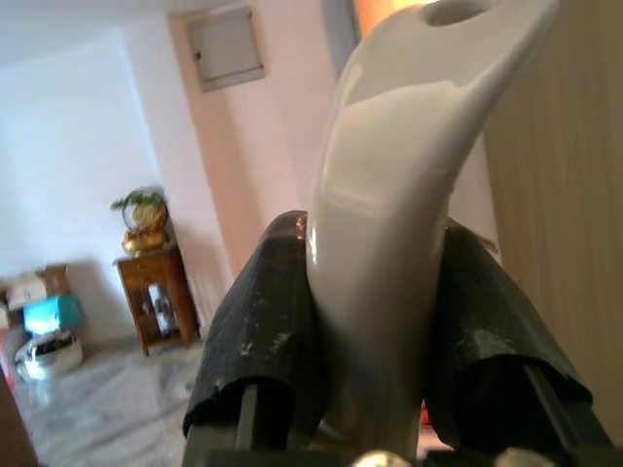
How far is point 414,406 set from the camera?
0.07m

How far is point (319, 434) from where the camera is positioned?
0.230ft

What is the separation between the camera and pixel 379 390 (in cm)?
6.5

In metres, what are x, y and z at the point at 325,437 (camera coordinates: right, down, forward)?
(0.002, 0.037, 0.070)

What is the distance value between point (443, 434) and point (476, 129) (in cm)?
5.0

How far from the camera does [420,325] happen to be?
61 millimetres

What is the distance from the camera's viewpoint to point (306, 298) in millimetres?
61

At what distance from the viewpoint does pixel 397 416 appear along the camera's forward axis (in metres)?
0.07

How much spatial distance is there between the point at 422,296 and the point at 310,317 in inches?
0.68

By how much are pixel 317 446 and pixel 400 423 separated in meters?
0.01

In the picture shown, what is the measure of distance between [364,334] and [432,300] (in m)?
0.01

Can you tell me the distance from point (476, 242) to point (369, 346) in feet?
0.09

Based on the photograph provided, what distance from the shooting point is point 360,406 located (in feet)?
0.22

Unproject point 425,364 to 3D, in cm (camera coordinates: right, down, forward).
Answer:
(1.9, 2.2, 6.4)

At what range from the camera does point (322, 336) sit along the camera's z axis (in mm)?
63

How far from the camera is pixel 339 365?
64mm

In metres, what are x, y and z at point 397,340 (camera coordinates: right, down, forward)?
(0.013, 0.017, 0.060)
